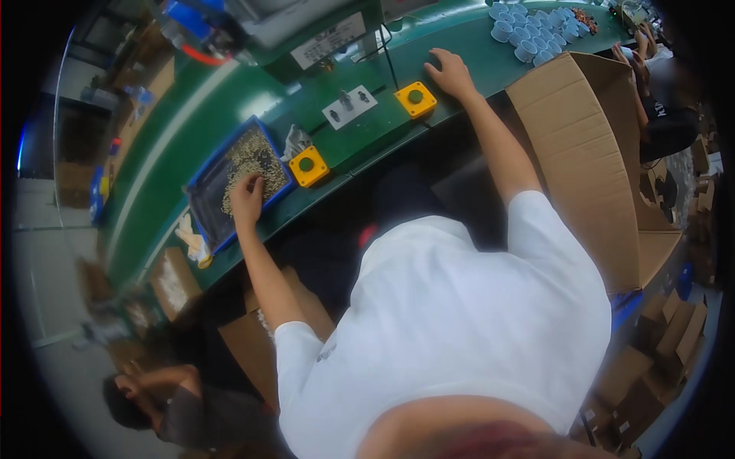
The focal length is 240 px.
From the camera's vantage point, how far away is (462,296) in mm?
237

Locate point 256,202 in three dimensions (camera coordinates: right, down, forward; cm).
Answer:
(-25.3, -6.4, 46.5)

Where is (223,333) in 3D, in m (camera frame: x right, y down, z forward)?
(-0.614, 0.415, 0.757)

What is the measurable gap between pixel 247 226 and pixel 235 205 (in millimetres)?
58

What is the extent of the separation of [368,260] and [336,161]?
0.23m

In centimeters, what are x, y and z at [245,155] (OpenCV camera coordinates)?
(-33.1, -19.8, 52.4)

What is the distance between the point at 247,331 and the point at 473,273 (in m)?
0.96

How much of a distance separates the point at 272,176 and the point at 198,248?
12.96 inches

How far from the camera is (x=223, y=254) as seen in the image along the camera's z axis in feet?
1.83

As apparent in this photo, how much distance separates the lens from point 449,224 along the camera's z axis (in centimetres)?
54.8

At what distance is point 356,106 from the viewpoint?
16.47 inches

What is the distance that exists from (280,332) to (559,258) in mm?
470

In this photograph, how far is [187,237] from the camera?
21.58 inches

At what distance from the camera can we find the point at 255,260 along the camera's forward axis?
1.475ft

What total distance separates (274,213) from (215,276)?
29.5 centimetres

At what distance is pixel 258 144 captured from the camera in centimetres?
51.9

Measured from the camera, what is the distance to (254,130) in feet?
1.69

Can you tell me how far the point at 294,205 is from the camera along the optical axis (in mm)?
516
